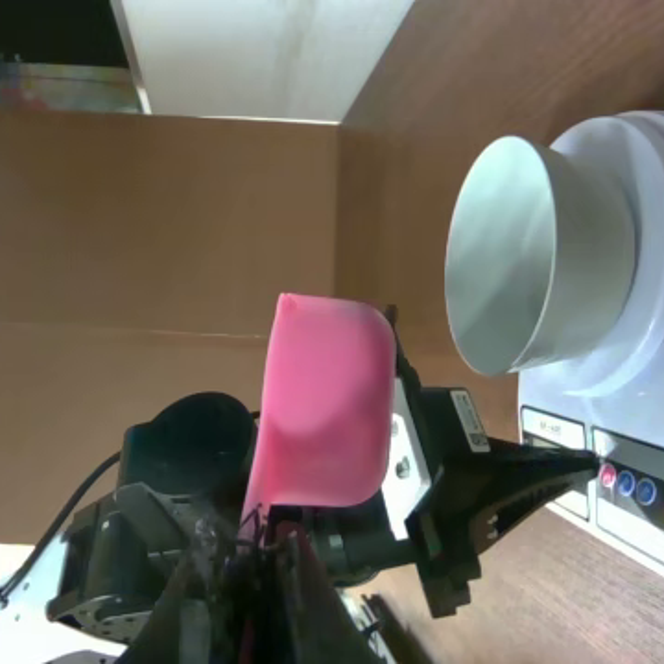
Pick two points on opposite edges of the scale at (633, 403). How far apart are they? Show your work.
Actual size ~ 21.3 cm
Opposite edges: (623, 551), (641, 114)
Apparent size = sqrt((641 - 623)**2 + (551 - 114)**2) = 437 px
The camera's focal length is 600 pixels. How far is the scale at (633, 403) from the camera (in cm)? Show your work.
Distance from the camera = focal length * actual size / apparent size = 600 * 21.3 / 437 = 29.2 cm
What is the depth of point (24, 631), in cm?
35.1
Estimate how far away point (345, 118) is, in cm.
108.1
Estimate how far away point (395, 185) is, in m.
0.77
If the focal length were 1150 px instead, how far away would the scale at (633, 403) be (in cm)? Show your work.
Distance from the camera = focal length * actual size / apparent size = 1150 * 21.3 / 437 = 56.1 cm
